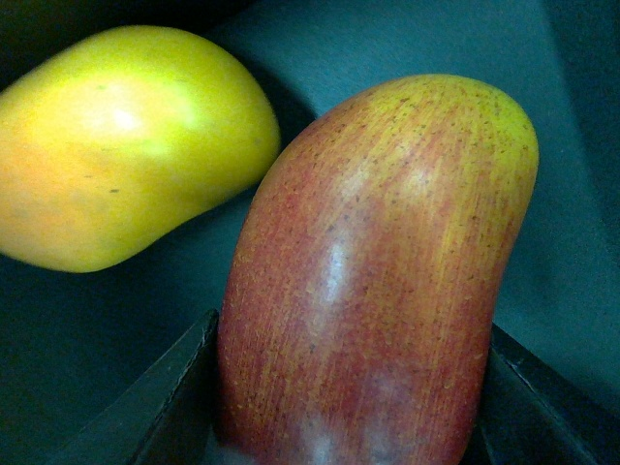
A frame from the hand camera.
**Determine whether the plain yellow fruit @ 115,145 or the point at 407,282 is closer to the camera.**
It's the point at 407,282.

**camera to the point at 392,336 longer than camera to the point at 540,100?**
no

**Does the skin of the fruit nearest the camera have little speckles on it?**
Yes, small dark speckles.

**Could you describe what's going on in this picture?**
Two smooth, elongated fruits that look like mangoes are seen up close against a dark bluish-green surface. The one in front is mostly reddish with yellow-green streaks and sits between dark gripper fingers, while a mostly yellow one lies to the left behind it.

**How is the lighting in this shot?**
It's fairly dim, with bright shiny highlights reflecting off the fruit and dark shadows around the edges.

